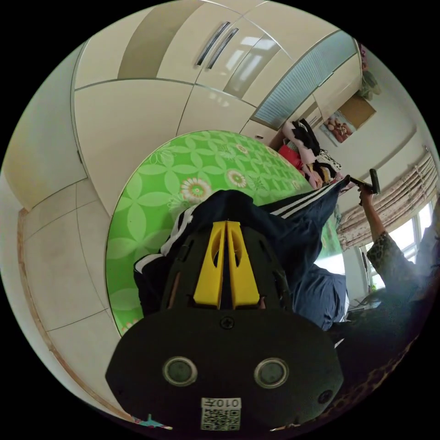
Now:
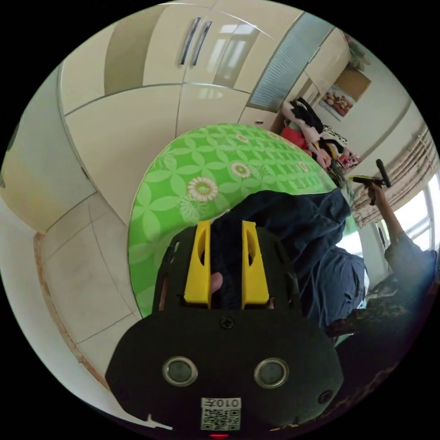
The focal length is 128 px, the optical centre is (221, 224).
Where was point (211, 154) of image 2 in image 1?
[209, 158]
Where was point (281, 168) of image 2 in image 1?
[275, 184]
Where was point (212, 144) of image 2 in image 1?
[213, 148]
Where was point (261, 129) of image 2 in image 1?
[261, 144]
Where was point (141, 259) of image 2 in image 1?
[120, 255]
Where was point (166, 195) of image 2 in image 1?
[157, 191]
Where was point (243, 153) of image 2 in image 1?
[241, 163]
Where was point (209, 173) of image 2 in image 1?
[205, 177]
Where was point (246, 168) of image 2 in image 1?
[242, 178]
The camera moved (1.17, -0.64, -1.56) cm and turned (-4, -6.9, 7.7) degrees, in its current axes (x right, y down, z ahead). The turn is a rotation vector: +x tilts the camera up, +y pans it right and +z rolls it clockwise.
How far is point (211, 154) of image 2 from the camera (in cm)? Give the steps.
In image 1: (209, 158)
Lens distortion: too large to triangulate
Depth ≈ 40.7 cm
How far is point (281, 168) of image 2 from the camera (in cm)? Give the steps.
In image 1: (275, 184)
Lens distortion: too large to triangulate
Depth ≈ 52.2 cm
